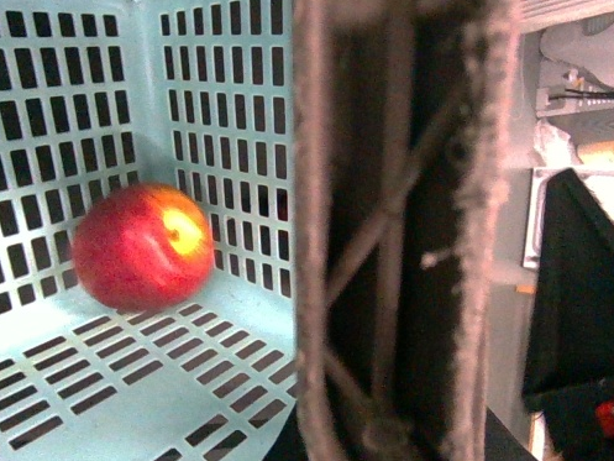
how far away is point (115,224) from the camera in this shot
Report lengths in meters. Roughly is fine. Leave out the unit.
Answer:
0.28
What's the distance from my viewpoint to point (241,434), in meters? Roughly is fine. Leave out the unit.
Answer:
0.24
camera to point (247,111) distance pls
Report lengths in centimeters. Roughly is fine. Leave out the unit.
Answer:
29
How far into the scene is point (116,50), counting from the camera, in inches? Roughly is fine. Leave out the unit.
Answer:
12
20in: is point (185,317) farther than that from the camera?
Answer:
no
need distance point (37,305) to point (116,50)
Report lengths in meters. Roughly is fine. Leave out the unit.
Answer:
0.17
